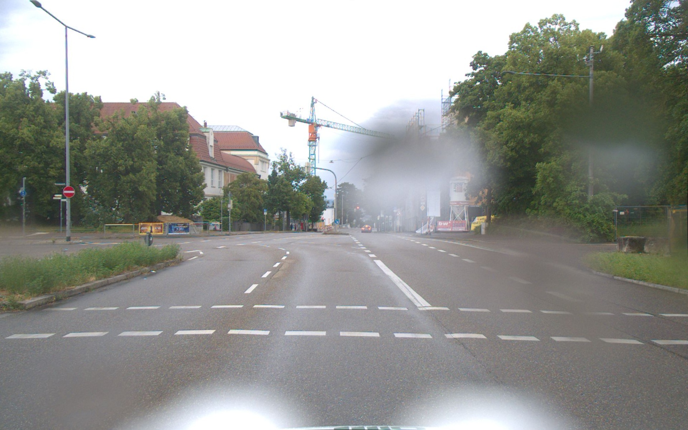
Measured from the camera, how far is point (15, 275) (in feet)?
33.8

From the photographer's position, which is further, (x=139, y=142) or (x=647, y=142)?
(x=139, y=142)

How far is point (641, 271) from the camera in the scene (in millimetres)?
15035

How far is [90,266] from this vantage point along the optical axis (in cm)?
1367

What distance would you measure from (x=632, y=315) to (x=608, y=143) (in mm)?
30688

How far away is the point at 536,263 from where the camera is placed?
19.7 metres

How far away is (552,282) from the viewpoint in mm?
14531

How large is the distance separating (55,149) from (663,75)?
46865 millimetres

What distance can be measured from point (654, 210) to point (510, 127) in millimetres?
13926

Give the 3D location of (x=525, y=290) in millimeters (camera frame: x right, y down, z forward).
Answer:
(3841, 1644, 12634)

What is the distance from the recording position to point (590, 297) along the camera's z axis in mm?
11895

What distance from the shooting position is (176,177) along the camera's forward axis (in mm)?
58023

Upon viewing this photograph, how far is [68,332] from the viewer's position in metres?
7.68

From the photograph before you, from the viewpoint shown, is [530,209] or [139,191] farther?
[139,191]

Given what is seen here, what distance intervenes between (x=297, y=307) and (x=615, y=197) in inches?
1457

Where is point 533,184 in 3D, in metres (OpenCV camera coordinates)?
(12.87, -1.82, 40.47)

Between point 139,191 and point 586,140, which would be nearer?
point 586,140

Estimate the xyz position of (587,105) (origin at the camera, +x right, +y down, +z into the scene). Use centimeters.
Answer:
(1520, -645, 3703)

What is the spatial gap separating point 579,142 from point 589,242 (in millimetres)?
7073

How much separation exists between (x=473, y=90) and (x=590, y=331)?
39.6 metres

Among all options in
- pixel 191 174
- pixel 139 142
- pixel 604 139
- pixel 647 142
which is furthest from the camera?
pixel 191 174

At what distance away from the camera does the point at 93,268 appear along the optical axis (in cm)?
1287

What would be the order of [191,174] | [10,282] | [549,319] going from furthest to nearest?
[191,174] → [10,282] → [549,319]
